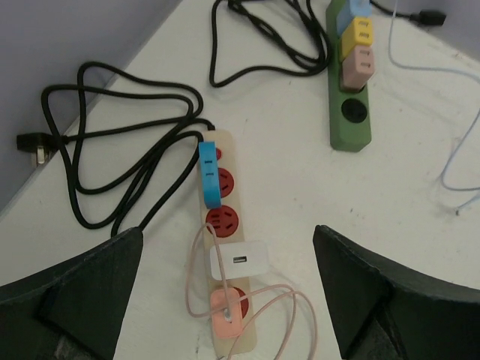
> After releasing the white charger, which way in the camera image should the wrist move to get to the yellow block @ x=358, y=33, right or left?
right
> If the white charger were nudged slightly to the left in the image, would the gap between it and the yellow block @ x=358, y=33 in the photo shrink?
no
